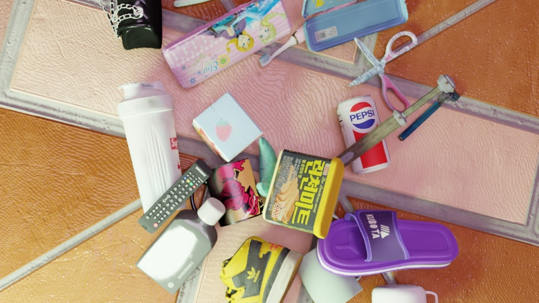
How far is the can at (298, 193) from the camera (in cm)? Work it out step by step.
Edges: (314, 155), (293, 229)
Real size across the line of sight ≈ 12.8 cm
Size in pixels = √((314 - 293)² + (229 - 155)²) = 77 px
Focal length ≈ 630 px
Distance = focal length · real size / size in pixels = 630 · 12.8 / 77 = 104.7 cm
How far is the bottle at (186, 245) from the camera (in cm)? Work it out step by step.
Edges: (220, 201), (153, 280)
Real size across the line of sight ≈ 17.1 cm
Size in pixels = √((220 - 153)² + (280 - 201)²) = 104 px
Distance = focal length · real size / size in pixels = 630 · 17.1 / 104 = 103.6 cm
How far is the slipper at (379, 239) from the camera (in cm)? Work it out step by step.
Edges: (317, 251), (455, 236)
Real size across the line of sight ≈ 23.8 cm
Size in pixels = √((455 - 317)² + (251 - 236)²) = 139 px
Distance = focal length · real size / size in pixels = 630 · 23.8 / 139 = 107.9 cm
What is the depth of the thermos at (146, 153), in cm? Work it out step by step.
Edges: (122, 85), (153, 204)
Real size across the line of sight ≈ 20.9 cm
Size in pixels = √((153 - 122)² + (204 - 85)²) = 123 px
Distance = focal length · real size / size in pixels = 630 · 20.9 / 123 = 107.0 cm
